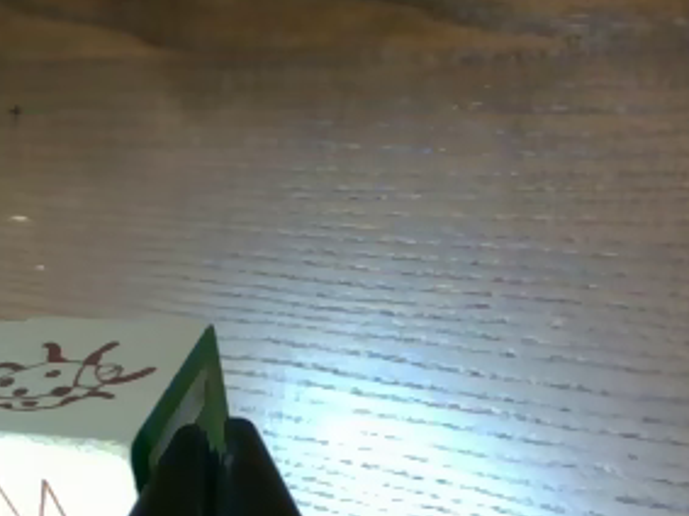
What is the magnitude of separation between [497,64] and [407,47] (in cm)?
2.2

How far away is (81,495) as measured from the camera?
88mm

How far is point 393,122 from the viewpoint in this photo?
8.28 inches

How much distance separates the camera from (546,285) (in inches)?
8.19

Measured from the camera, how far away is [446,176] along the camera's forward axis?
209mm

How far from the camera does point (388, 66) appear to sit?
0.682ft

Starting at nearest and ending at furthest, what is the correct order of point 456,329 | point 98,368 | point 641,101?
point 98,368
point 641,101
point 456,329

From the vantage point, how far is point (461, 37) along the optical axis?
202 millimetres

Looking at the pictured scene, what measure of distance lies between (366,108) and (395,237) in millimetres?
35

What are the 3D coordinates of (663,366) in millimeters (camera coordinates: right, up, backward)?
(73, -25, -204)

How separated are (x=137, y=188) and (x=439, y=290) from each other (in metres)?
0.093

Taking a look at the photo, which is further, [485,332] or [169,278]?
[169,278]

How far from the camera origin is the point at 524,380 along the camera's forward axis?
21.3 centimetres

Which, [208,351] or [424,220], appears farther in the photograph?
[424,220]

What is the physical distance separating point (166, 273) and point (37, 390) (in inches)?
5.59

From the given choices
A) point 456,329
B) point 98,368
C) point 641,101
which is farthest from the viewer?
point 456,329

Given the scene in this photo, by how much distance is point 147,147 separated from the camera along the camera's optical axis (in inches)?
9.03

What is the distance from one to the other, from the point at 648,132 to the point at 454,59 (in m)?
0.047

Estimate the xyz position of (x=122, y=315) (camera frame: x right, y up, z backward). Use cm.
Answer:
(-6.9, -1.8, -24.1)

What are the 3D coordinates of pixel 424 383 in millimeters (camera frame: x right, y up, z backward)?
(20, -33, -220)

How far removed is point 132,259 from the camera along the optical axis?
0.237 metres

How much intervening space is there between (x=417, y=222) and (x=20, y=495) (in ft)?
0.463

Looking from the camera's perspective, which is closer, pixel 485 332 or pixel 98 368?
pixel 98 368
